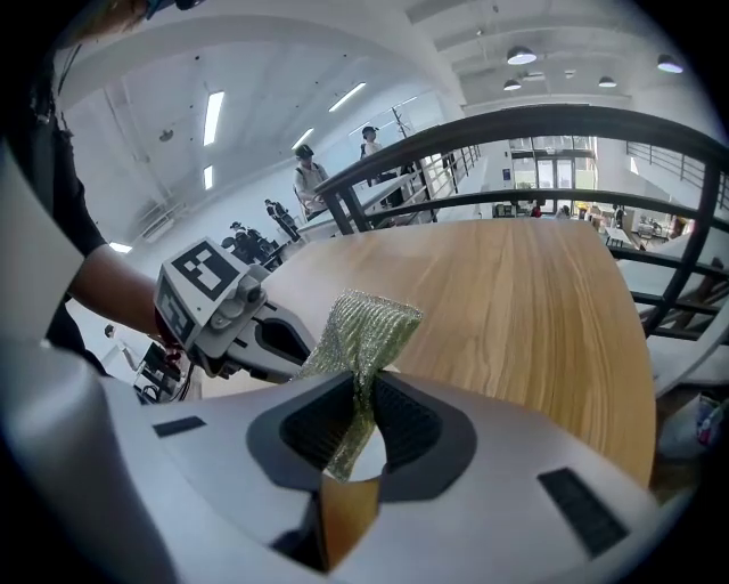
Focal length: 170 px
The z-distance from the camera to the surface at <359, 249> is 58.6 centimetres.
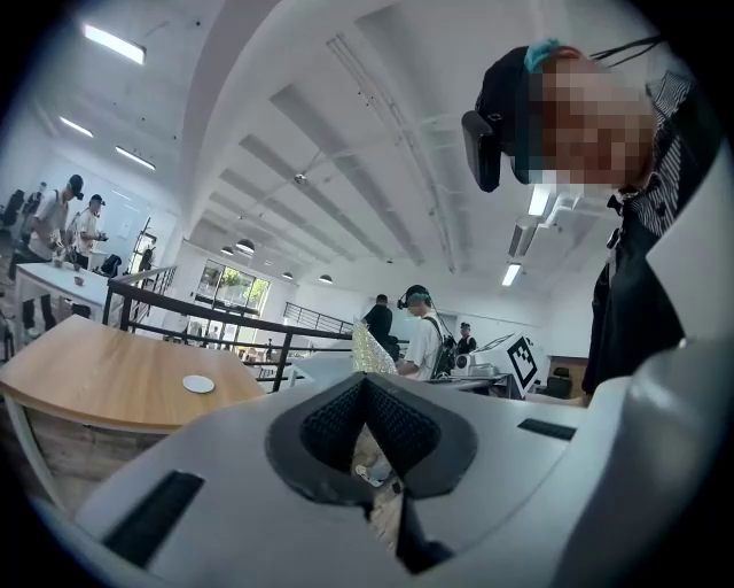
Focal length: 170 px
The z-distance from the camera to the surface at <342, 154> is 217.9 centimetres.
